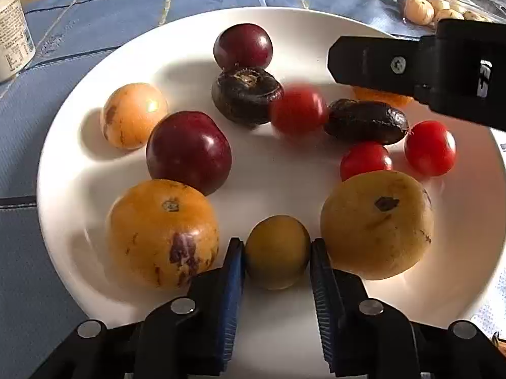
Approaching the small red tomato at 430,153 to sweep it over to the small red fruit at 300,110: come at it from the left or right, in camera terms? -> Right
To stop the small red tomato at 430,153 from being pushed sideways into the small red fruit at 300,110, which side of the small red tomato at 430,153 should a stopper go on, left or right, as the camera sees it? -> Left
